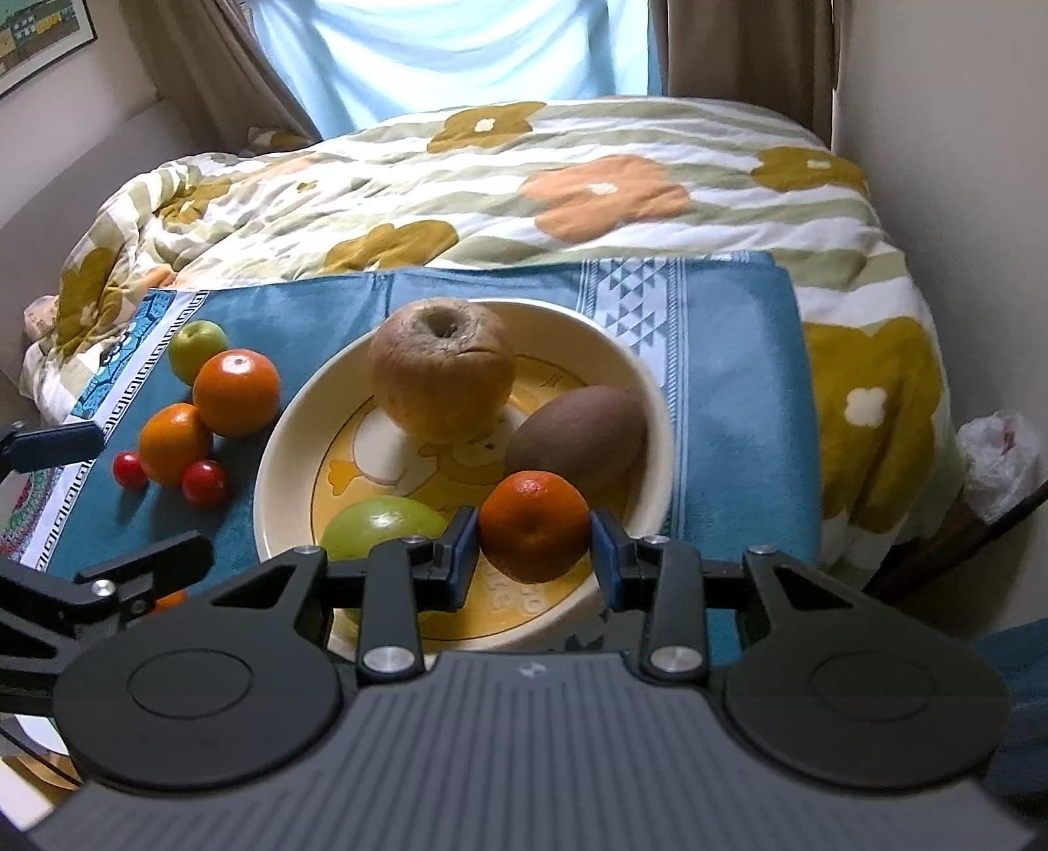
Which object is physically narrower, the mandarin or the brown apple?
=> mandarin
Does the mandarin need to move down or up in the image so that it reaches the brown apple?
=> up
Which way, closer to the camera or farther from it, must the mandarin be carried to arrive at the brown apple?
=> farther
